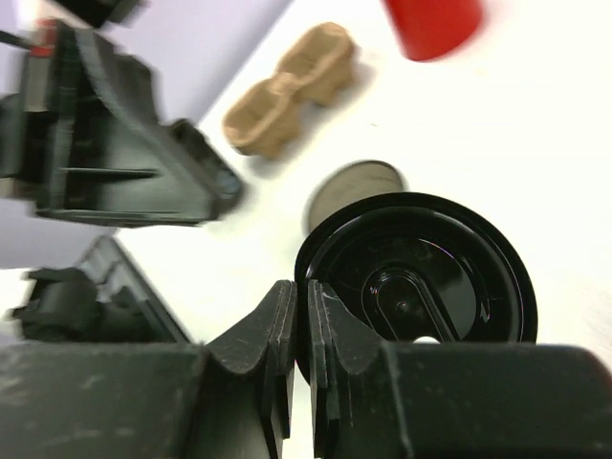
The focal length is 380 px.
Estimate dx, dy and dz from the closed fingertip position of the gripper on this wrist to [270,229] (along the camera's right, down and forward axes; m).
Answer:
(-0.040, -0.017, 0.327)

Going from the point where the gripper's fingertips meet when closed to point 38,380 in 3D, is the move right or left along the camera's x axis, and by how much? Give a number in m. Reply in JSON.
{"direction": "left", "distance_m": 0.019}

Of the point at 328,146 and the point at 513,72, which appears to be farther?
the point at 328,146

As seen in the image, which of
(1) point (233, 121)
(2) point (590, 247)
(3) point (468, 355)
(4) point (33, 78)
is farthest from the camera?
(1) point (233, 121)

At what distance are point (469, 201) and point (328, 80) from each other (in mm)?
245

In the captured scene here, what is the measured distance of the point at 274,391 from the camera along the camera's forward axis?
0.079m

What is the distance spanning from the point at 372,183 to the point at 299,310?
0.214 m

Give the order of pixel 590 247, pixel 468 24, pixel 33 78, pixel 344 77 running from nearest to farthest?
pixel 33 78 < pixel 590 247 < pixel 468 24 < pixel 344 77

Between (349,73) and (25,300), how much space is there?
0.471 m

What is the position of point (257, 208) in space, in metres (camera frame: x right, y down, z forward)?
(-0.063, -0.026, 0.511)

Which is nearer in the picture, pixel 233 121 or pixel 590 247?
pixel 590 247

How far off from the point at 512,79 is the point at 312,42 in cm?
27.2

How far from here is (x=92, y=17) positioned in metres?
0.220

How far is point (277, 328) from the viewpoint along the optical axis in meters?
0.095

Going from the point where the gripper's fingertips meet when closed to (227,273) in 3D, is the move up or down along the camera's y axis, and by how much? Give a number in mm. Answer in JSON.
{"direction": "down", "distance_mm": 38}

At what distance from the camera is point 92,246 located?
28.72 inches

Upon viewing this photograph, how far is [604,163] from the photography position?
29.8 centimetres

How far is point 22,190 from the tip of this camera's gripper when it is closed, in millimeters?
141

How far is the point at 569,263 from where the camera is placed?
0.909 ft

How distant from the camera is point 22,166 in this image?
182 millimetres

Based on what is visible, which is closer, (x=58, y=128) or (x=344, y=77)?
(x=58, y=128)

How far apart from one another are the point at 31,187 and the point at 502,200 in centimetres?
34.2

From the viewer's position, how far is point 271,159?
0.535 meters

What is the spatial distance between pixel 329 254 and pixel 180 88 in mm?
688

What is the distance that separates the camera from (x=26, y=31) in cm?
18.9

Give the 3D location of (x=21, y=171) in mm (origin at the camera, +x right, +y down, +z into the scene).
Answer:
(-137, -28, 181)

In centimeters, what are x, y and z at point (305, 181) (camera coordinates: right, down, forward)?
(0.2, -6.0, 48.5)
